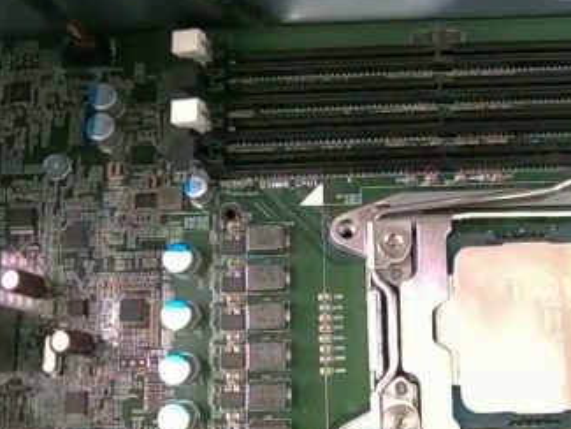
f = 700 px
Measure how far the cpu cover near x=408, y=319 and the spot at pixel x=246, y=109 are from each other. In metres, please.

0.074 m

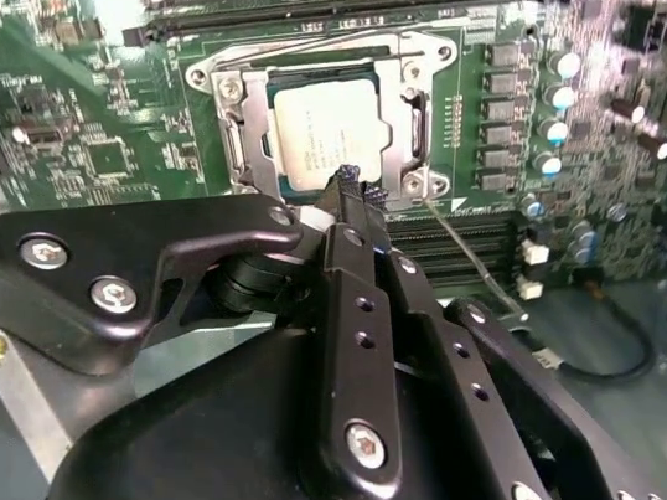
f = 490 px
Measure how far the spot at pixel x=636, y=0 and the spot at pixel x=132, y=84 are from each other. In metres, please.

0.190 m

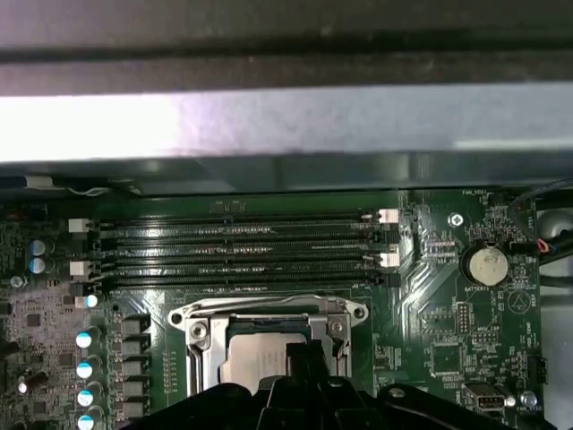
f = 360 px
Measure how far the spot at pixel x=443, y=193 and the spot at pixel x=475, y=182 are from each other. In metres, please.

0.016 m

